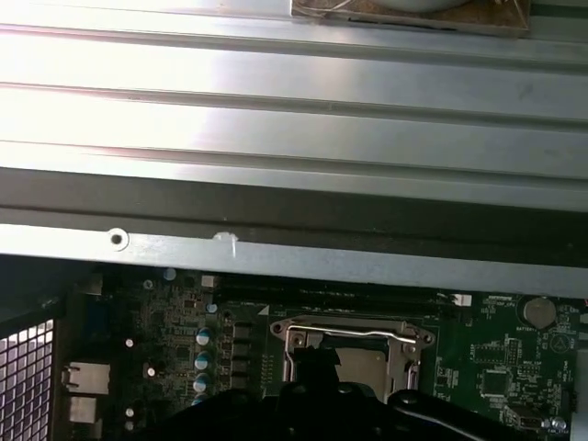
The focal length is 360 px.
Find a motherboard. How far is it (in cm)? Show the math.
Location: (188, 335)
Edges: (86, 352), (576, 353)
Span in pixels = √((576 − 86)² + (353 − 352)²) = 490 px
Physical span ≈ 30.2 cm
Distance = focal length × physical span ÷ span in pixels = 360 × 30.2 ÷ 490 = 22.2 cm
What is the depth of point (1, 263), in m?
0.116
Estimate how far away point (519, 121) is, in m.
0.251
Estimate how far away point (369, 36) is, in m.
0.250
